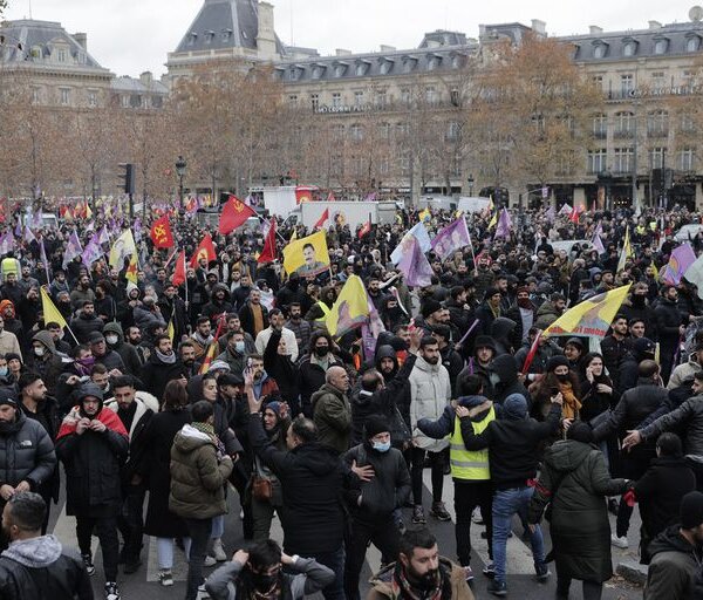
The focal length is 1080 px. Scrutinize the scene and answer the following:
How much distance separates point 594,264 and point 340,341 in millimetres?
9183

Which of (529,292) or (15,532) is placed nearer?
(15,532)

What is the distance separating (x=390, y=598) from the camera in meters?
4.72

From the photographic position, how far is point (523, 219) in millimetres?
45375

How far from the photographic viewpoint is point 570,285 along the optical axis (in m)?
18.7

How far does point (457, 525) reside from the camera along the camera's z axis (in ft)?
25.3

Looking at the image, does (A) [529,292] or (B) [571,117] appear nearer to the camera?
(A) [529,292]

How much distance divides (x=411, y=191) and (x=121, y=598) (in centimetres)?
6047

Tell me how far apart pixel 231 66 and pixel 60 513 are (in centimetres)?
7016

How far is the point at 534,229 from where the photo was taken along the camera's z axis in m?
37.1

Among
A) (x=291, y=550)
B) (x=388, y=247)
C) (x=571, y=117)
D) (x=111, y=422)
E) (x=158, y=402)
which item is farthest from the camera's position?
(x=571, y=117)

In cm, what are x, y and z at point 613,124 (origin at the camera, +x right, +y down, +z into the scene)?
(1816, -1215, 7481)

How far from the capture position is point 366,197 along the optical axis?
63.2 m

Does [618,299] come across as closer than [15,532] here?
No

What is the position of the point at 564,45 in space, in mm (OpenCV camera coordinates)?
(12412, -14874, 62969)

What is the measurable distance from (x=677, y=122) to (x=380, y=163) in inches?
745

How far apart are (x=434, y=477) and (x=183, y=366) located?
9.12 ft

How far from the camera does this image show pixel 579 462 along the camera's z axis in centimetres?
682

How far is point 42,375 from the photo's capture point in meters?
10.3

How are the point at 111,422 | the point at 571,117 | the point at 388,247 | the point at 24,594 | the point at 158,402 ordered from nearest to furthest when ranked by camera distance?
the point at 24,594 < the point at 111,422 < the point at 158,402 < the point at 388,247 < the point at 571,117

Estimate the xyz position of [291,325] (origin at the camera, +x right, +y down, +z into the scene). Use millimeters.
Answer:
(-672, 281, 12016)

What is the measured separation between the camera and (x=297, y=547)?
6336 millimetres

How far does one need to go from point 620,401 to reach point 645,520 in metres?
1.45
